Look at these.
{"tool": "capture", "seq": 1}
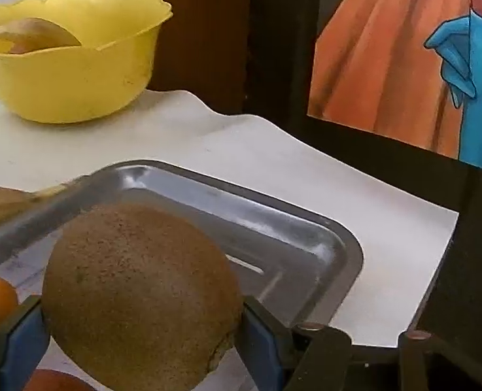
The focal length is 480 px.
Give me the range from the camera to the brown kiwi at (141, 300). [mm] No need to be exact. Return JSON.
{"result_mm": 112}
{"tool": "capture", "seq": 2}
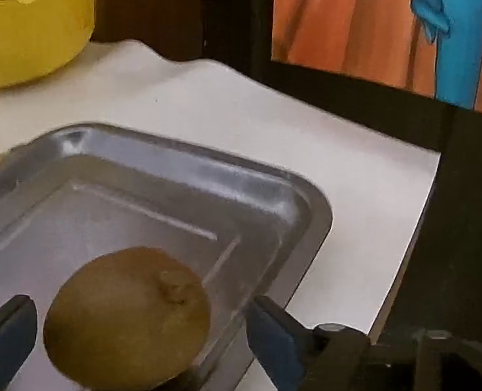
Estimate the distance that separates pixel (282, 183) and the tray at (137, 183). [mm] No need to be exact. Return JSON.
{"result_mm": 91}
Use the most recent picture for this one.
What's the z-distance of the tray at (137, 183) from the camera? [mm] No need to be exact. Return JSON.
{"result_mm": 298}
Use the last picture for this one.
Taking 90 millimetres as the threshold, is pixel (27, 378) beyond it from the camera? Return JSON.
{"result": true}
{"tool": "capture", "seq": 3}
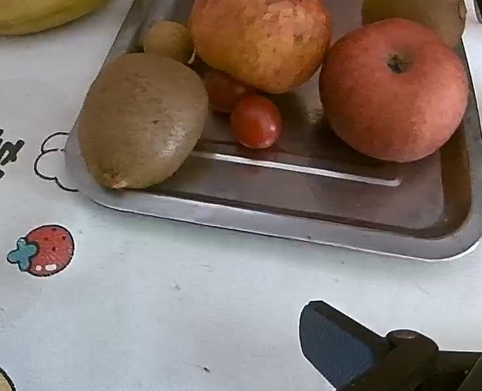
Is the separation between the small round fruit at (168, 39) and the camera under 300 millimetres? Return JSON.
{"result": true}
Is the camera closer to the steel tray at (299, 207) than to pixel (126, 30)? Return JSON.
{"result": true}
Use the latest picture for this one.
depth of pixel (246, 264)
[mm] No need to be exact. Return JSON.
{"result_mm": 211}
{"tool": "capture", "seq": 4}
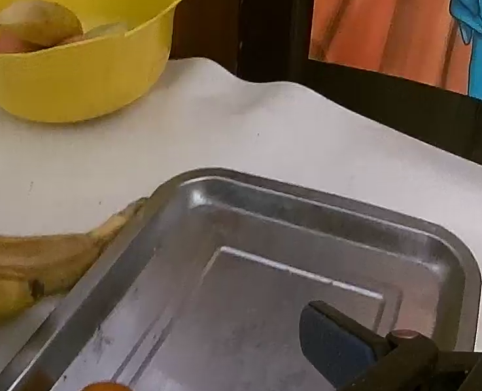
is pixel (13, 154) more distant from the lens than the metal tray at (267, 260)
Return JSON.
{"result": true}
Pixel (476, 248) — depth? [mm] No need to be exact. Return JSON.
{"result_mm": 312}
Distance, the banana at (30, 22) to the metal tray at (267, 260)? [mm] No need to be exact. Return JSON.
{"result_mm": 230}
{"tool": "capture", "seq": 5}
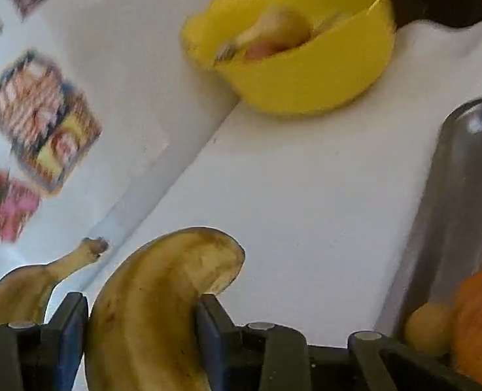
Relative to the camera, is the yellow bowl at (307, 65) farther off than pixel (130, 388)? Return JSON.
{"result": true}
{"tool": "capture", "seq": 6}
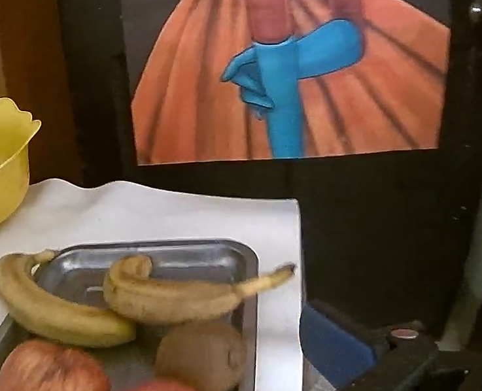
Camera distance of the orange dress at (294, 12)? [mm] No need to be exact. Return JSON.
{"result_mm": 793}
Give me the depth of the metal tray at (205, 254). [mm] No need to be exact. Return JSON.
{"result_mm": 452}
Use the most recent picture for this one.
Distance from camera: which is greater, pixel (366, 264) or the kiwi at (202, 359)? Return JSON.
{"result": "pixel (366, 264)"}
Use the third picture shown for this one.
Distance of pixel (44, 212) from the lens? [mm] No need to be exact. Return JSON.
{"result_mm": 219}
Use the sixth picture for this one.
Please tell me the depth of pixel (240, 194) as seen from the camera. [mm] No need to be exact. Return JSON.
{"result_mm": 938}
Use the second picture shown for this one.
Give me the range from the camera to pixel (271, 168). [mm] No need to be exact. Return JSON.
{"result_mm": 283}
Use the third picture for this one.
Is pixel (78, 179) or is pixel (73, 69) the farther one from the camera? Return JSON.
{"result": "pixel (73, 69)"}
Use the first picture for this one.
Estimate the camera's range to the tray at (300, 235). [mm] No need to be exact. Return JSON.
{"result_mm": 319}
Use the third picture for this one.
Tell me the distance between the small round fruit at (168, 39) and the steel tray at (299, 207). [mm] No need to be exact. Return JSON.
{"result_mm": 118}
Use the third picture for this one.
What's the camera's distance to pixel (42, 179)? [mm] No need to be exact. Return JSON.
{"result_mm": 230}
